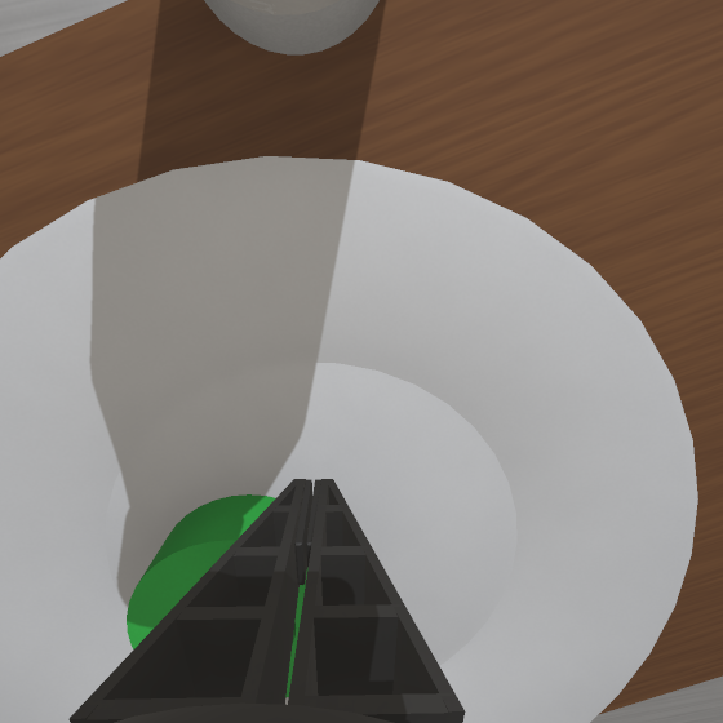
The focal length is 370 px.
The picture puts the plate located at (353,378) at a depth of 4 inches.
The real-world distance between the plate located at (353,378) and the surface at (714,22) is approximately 5 inches.
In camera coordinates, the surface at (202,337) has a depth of 4 inches.
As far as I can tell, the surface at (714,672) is 6 inches from the camera.
